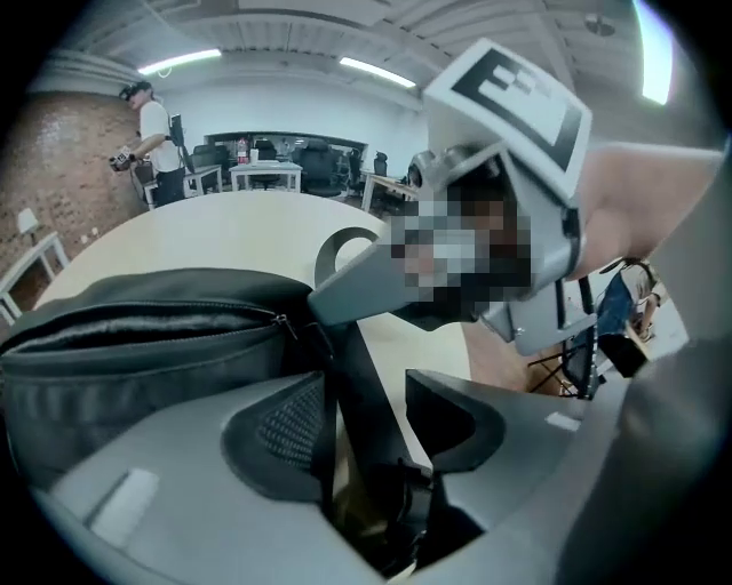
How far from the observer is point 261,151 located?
8.707 ft

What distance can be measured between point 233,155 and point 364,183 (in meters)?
2.836

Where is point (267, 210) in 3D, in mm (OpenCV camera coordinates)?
(-271, -214, 414)

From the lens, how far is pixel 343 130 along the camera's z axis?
293.3 centimetres

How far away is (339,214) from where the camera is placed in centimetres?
46.6

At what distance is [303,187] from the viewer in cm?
217.1

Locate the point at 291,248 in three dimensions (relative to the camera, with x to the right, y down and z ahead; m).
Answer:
(-0.131, -0.070, 0.286)

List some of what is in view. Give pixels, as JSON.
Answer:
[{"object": "strap", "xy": [359, 389]}]

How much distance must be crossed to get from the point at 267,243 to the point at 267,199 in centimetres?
33.8

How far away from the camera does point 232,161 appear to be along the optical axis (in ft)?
8.365

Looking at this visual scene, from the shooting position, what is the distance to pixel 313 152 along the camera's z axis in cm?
206.6

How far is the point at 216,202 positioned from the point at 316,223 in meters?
0.398

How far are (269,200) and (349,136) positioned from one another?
4000mm

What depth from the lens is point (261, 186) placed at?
3.039 meters

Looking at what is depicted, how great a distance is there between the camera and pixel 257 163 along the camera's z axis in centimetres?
157.7
